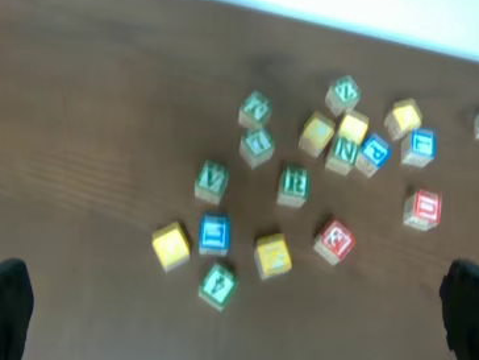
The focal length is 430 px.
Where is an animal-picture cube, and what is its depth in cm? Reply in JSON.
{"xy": [254, 111], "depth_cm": 52.2}
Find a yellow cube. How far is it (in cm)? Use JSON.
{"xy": [170, 243], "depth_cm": 44.2}
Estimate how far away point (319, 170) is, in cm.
52.6
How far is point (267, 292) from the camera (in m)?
0.46
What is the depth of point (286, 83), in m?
0.58
